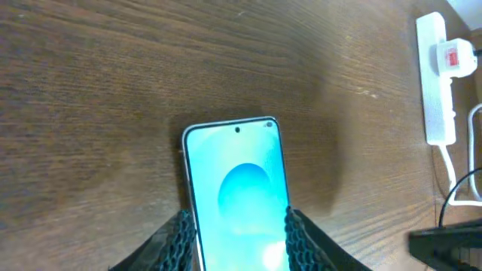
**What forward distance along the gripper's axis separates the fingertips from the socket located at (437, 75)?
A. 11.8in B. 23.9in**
A

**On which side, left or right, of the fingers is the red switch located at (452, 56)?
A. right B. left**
A

